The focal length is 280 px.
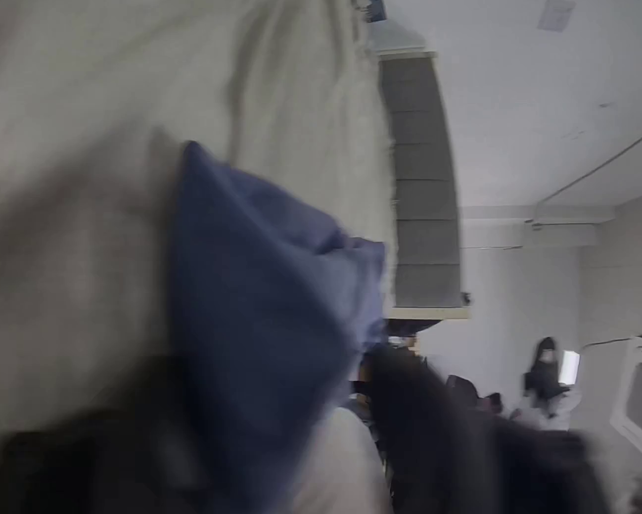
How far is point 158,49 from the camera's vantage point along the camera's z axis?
0.227 feet

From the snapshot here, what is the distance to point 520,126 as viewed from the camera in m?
1.715

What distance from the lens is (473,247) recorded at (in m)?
3.772

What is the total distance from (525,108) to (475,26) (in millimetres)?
925

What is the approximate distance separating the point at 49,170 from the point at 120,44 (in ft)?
0.155

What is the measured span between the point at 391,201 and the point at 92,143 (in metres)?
1.022

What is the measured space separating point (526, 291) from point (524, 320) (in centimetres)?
40.7

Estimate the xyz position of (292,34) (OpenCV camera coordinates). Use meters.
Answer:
(-0.020, -0.188, 0.188)

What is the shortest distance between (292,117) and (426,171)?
0.944 m

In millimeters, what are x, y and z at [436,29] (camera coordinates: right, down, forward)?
(576, -1032, 953)

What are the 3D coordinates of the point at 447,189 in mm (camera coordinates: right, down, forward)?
(488, -247, 988)

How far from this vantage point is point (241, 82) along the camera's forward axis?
0.414 feet

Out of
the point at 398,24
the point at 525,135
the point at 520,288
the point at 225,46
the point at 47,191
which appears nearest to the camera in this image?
the point at 47,191

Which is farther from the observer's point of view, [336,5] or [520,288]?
[520,288]

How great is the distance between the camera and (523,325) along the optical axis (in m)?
3.330

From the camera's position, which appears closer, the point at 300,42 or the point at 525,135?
the point at 300,42

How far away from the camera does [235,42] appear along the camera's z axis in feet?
0.379

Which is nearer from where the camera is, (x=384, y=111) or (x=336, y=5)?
(x=336, y=5)

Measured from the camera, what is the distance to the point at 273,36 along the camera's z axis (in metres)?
0.158

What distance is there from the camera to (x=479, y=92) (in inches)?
55.35

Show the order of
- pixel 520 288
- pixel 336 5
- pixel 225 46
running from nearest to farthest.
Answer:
pixel 225 46 < pixel 336 5 < pixel 520 288

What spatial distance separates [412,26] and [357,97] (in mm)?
895

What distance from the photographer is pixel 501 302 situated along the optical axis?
3454 millimetres
